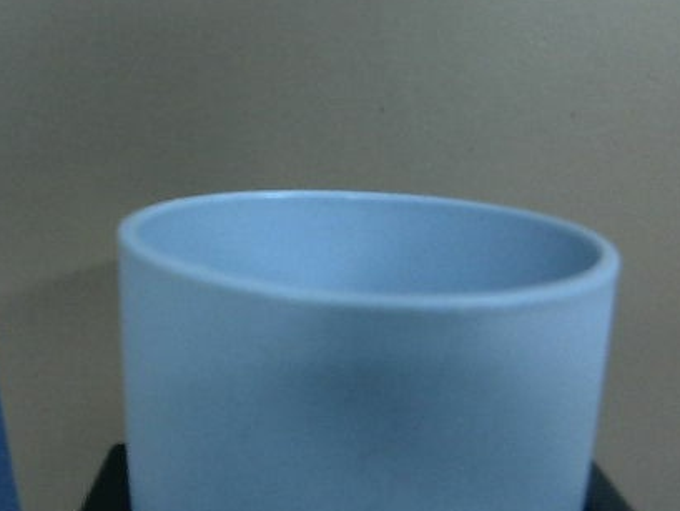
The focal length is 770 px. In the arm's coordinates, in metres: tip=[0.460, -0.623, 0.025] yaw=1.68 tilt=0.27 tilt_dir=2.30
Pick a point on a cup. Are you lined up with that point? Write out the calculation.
Cup: at (364, 372)
Spot straight below the gripper: (339, 473)
Offset right in the image ~ -0.014 m, after correcting for the viewing angle (in raw pixels, the point is right of the landing spot)
Offset up in the image ~ 0.032 m
Image right, in the arm's axes = (cos(yaw), sin(yaw)) = (cos(1.68), sin(1.68)) = (-0.109, 0.994)
Image up, in the arm's axes = (-sin(yaw), cos(yaw)) = (-0.994, -0.109)
Move = offset right * image right + offset up * image up = -0.014 * (-0.109, 0.994) + 0.032 * (-0.994, -0.109) = (-0.030, -0.017) m
Goal = tip + move = (0.460, -0.623) + (-0.030, -0.017) = (0.430, -0.640) m
Length of the move = sqrt((-0.030)**2 + (-0.017)**2) = 0.034 m
Lined up (within 0.02 m)? 0.034 >= 0.02, so no
